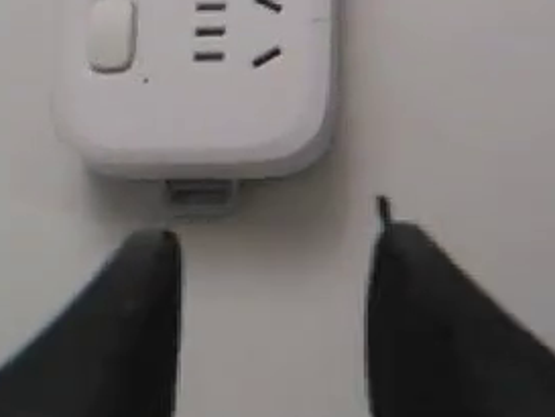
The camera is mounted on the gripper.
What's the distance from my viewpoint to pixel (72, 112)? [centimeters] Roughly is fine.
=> approximately 25 centimeters
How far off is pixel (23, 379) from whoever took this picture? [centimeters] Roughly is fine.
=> approximately 8 centimeters
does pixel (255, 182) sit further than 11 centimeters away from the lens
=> yes
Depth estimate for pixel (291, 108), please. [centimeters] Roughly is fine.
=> approximately 24 centimeters
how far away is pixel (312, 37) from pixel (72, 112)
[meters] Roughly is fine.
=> approximately 0.06 meters
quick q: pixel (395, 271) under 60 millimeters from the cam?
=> no
